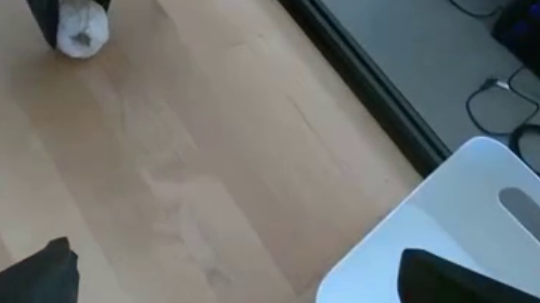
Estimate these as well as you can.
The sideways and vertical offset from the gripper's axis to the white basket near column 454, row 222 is 6.8 inches right and 3.7 inches down.
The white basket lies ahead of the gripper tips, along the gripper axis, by 8.6 inches.
